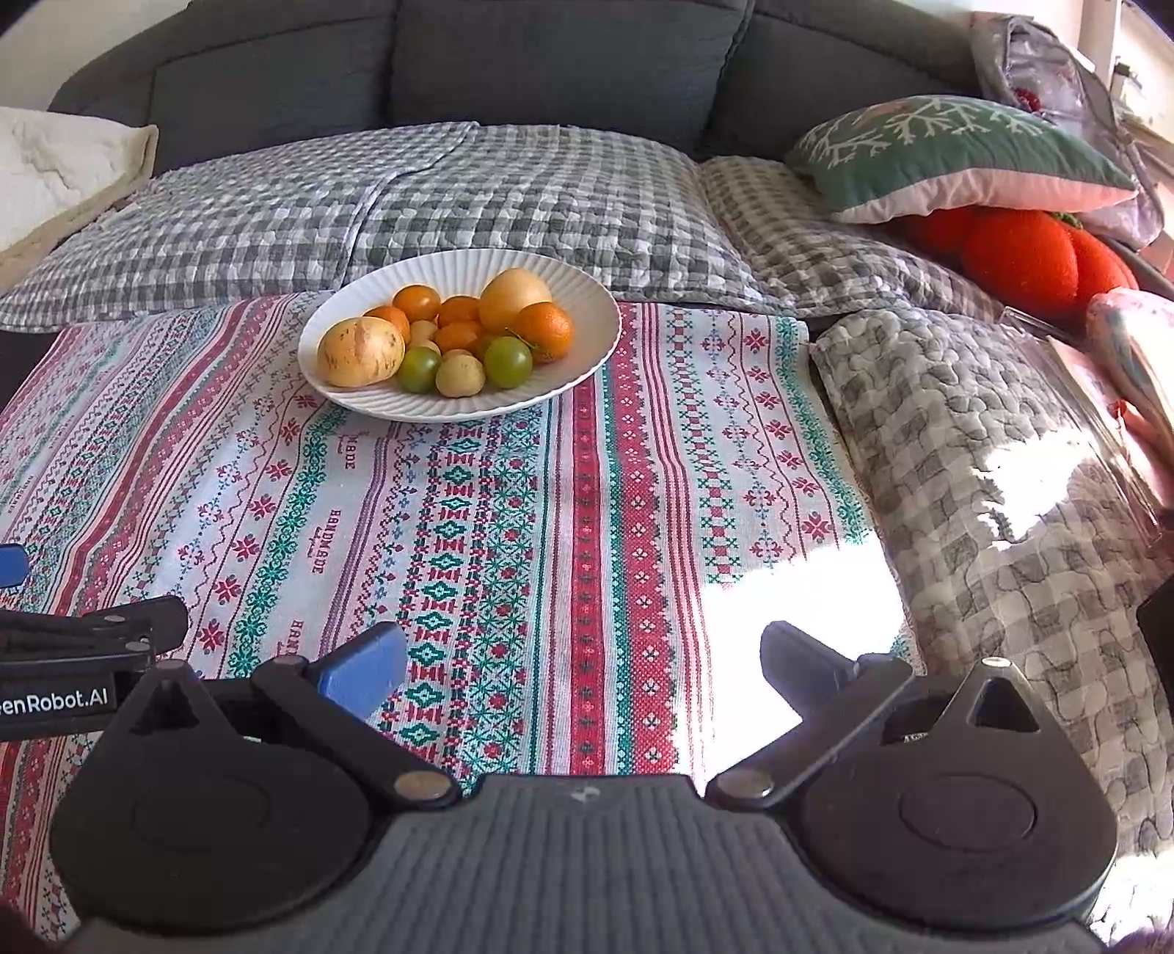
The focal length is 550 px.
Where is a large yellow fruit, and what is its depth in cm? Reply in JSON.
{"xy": [515, 289], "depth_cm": 32.9}
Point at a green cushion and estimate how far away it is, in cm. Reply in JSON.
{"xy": [919, 153], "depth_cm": 36.1}
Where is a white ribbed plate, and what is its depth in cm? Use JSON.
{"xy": [467, 269], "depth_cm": 39.5}
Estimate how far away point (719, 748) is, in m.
0.201
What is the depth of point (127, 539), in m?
0.242
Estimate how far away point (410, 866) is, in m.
0.042
